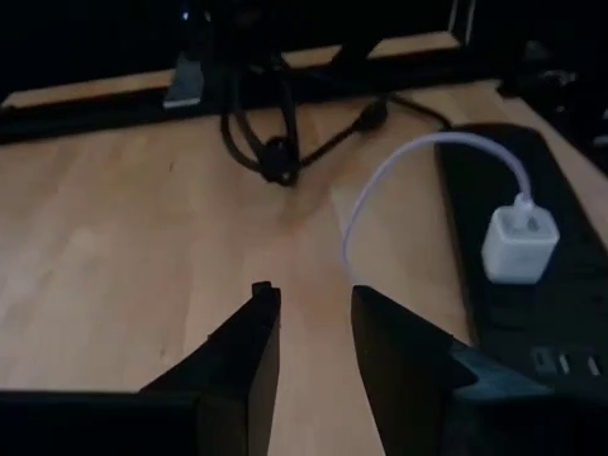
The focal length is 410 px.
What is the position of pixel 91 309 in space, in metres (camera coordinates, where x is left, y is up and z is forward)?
(0.174, -0.067, 0.323)

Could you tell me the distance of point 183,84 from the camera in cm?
58.0

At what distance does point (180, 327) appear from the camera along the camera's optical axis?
0.306 m

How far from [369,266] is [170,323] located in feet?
0.538

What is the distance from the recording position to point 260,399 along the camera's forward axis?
69 mm

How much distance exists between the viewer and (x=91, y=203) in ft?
1.397

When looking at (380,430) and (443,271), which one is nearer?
(380,430)

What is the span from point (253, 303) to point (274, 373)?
15mm

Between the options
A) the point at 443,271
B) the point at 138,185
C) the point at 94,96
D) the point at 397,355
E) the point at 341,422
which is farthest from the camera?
the point at 94,96

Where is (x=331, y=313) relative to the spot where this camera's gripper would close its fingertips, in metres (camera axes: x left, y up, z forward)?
(-0.018, -0.044, 0.198)

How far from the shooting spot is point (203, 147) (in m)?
0.492

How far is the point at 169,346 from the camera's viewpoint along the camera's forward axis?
294mm

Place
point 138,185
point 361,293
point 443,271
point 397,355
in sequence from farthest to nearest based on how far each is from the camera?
point 138,185 > point 443,271 > point 361,293 > point 397,355

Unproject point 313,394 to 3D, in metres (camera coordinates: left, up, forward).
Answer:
(-0.006, -0.107, 0.262)

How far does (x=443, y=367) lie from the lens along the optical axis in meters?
0.064

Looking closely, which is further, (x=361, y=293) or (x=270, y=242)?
(x=270, y=242)

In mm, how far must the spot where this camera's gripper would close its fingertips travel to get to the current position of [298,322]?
200

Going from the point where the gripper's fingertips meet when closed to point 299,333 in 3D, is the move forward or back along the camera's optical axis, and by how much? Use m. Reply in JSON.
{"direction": "forward", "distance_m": 0.187}

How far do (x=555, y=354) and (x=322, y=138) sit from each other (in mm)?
323

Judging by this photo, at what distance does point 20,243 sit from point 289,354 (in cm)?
30.0

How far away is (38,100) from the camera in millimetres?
618

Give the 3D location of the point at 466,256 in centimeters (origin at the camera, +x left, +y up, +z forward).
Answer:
(-12.0, -2.1, 31.1)

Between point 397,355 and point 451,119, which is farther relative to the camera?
point 451,119

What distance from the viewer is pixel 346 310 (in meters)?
0.308

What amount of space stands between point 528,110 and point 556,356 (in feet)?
1.160

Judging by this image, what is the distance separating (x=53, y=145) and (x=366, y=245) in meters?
0.442

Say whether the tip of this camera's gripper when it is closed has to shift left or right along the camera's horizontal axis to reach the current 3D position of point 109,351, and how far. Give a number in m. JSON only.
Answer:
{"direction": "left", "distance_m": 0.147}
